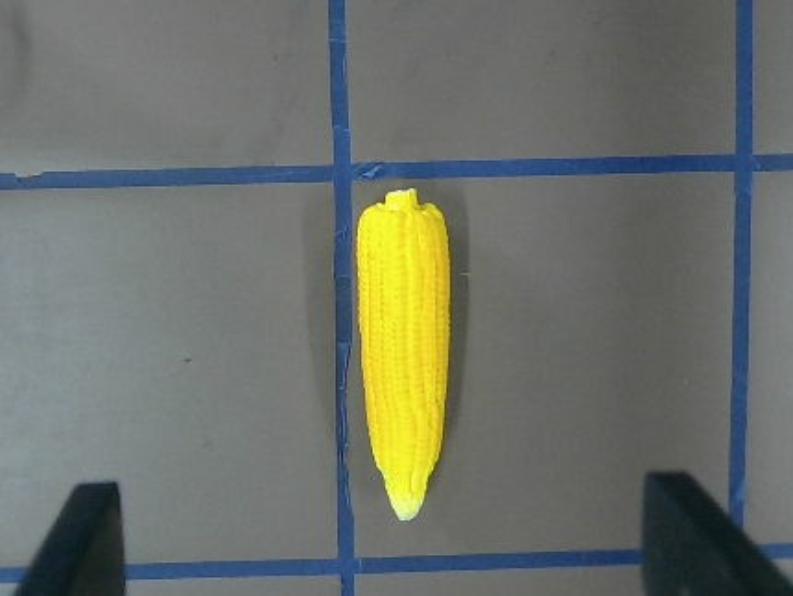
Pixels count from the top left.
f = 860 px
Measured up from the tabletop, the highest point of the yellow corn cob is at 4.5 centimetres.
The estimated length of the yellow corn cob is 18.5 centimetres.
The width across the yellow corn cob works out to 4.6 centimetres.
